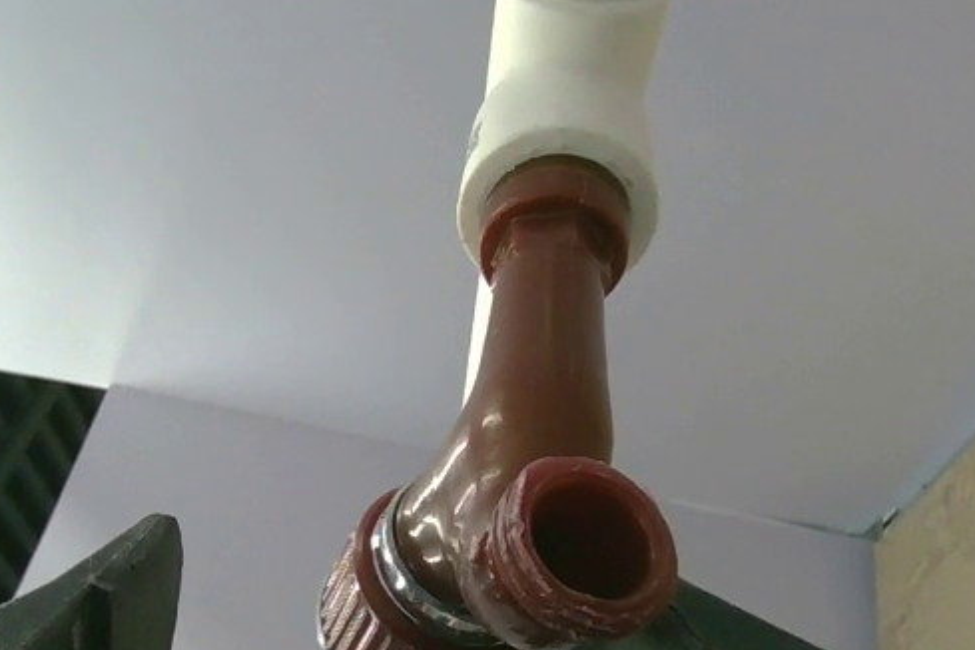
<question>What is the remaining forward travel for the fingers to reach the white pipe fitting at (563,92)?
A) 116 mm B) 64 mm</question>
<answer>B) 64 mm</answer>
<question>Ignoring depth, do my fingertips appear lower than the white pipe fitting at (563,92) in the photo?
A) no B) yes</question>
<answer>B) yes</answer>
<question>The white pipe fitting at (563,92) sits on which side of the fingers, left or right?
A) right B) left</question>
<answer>A) right</answer>
